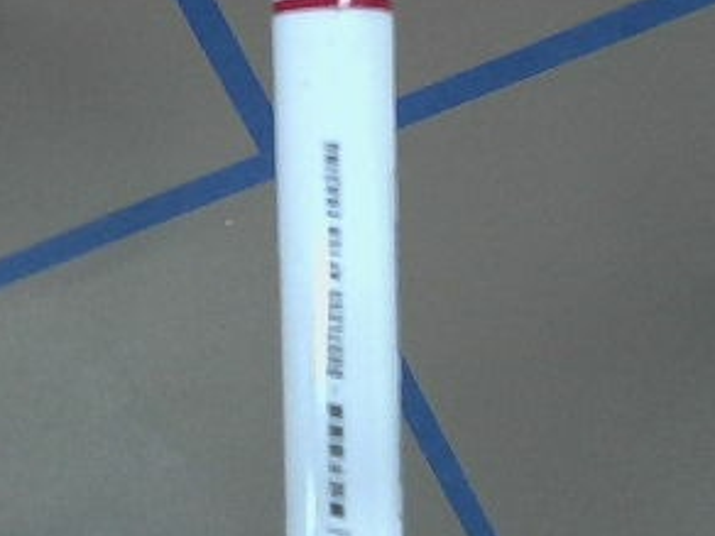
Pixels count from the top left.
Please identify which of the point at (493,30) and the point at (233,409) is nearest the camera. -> point at (493,30)
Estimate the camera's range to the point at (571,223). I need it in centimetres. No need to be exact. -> 37
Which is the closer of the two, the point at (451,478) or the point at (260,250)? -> point at (260,250)
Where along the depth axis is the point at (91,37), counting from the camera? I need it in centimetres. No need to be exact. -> 32
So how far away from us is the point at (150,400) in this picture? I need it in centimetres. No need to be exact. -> 40
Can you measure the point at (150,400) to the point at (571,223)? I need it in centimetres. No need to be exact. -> 16
